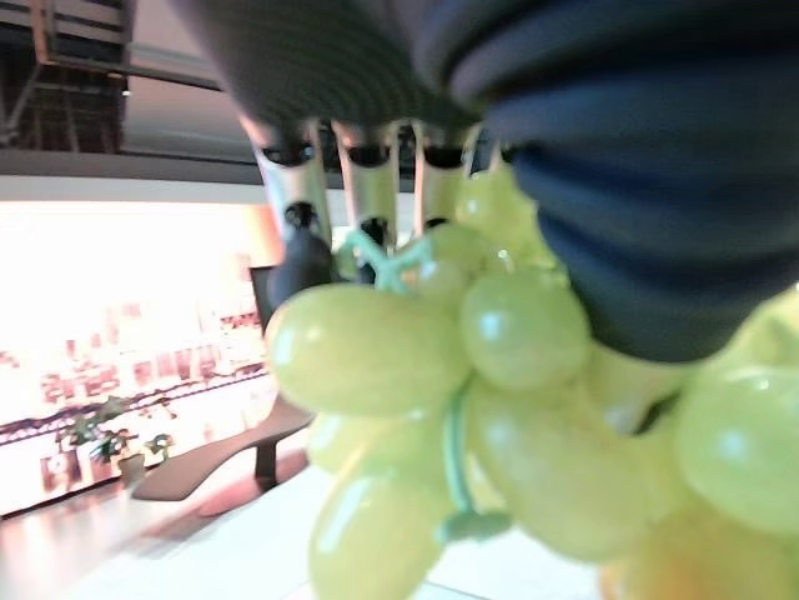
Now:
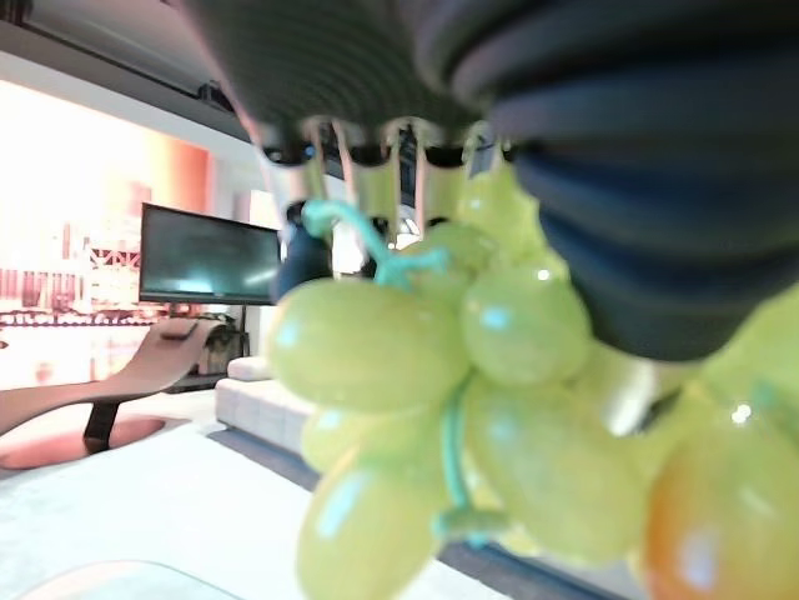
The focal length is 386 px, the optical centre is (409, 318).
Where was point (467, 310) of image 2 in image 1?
moved
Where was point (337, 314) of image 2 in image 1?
moved
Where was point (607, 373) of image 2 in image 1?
moved
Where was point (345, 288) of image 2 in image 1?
moved
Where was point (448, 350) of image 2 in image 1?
moved
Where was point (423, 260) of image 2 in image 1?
moved
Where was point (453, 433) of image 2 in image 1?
moved
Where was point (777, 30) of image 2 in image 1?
on the gripper
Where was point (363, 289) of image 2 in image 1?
moved
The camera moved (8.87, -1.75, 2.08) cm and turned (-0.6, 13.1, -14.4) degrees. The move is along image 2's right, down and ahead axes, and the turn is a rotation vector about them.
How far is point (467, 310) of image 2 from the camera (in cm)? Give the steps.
Same point in image 1: it moved, so can't triangulate
Depth by eye ≈ 6.1 cm
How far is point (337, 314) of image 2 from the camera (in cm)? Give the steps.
Same point in image 1: it moved, so can't triangulate
Depth by eye ≈ 6.2 cm
